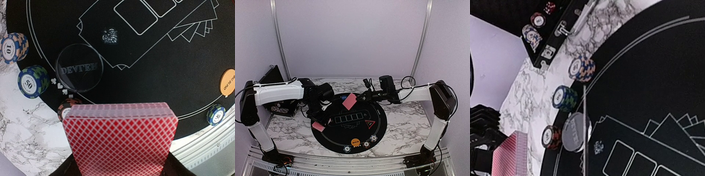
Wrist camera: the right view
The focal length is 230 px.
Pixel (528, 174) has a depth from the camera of 427 mm.
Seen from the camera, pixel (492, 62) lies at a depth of 681 mm.
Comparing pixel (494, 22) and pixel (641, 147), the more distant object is pixel (494, 22).
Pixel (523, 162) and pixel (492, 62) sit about 499 mm from each other.
